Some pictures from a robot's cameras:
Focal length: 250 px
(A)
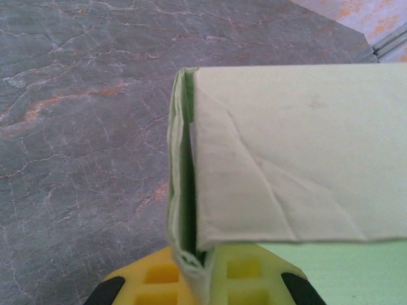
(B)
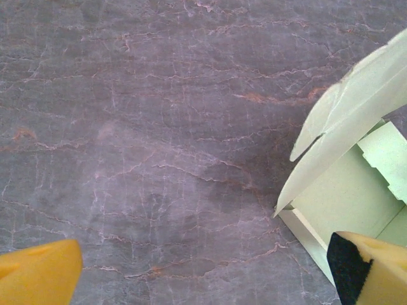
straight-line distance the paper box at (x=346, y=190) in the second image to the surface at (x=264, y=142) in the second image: 110 mm
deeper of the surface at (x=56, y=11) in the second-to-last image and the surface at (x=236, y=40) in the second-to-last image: the surface at (x=236, y=40) in the second-to-last image
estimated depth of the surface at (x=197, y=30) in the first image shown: 309 mm
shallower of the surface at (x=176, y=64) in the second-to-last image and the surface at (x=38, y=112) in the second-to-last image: the surface at (x=38, y=112) in the second-to-last image
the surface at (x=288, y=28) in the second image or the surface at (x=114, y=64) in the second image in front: the surface at (x=114, y=64) in the second image
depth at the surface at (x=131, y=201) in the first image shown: 195 mm
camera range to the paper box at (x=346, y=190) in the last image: 282 mm
